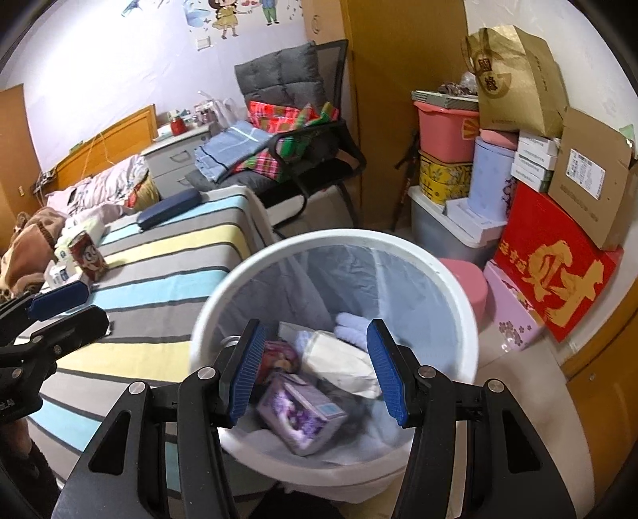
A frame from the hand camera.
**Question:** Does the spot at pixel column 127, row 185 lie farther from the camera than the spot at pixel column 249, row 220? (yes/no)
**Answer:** yes

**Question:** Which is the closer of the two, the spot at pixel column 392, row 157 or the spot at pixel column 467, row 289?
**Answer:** spot at pixel column 467, row 289

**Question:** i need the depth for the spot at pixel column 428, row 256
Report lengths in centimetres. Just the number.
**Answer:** 21.0

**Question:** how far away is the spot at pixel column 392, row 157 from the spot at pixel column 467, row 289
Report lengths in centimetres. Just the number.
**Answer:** 58.5

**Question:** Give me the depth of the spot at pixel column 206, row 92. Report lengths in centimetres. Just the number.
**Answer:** 114.4

